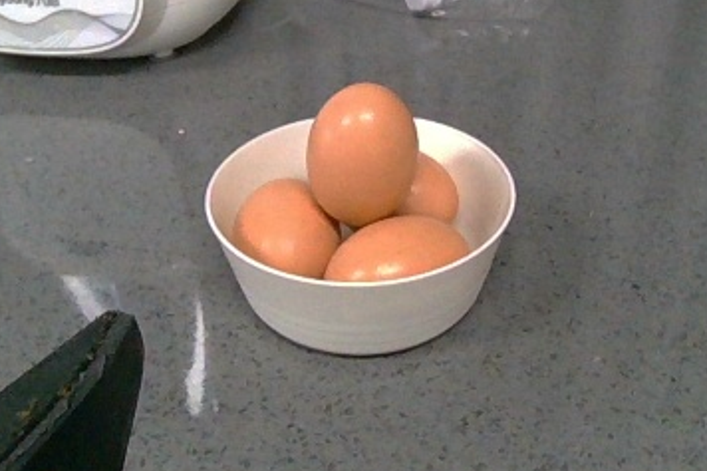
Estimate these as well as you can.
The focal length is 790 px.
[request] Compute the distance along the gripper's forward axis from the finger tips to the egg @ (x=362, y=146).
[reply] 6.8 inches
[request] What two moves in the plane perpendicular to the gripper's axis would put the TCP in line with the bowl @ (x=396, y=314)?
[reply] 0.2 inches left and 4.6 inches down
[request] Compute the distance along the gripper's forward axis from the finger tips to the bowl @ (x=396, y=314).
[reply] 5.4 inches
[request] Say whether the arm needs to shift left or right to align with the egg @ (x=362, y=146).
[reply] left
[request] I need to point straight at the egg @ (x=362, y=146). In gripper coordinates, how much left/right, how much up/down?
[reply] 0.6 inches left and 2.8 inches down
